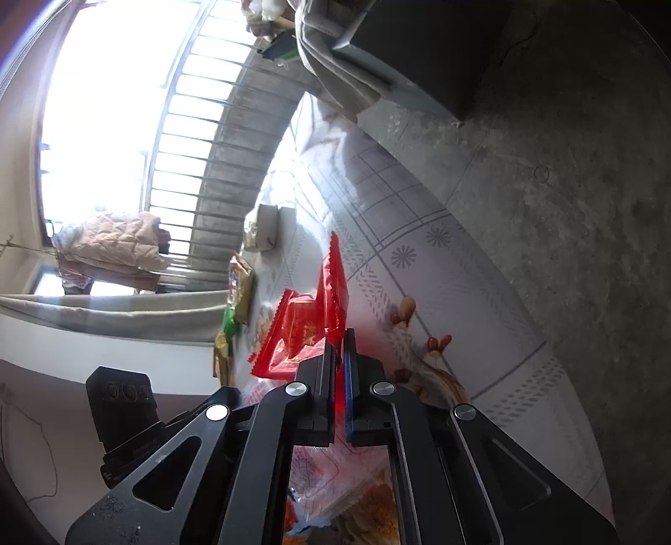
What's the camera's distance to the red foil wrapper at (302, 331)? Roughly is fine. About 0.16 meters.
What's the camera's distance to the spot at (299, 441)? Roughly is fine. About 0.07 meters.
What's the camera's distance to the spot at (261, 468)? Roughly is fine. About 0.05 meters.
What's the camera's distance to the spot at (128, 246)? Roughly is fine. About 1.23 meters.
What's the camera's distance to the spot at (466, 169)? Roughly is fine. About 0.59 meters.
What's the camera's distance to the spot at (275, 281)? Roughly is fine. About 0.28 meters.
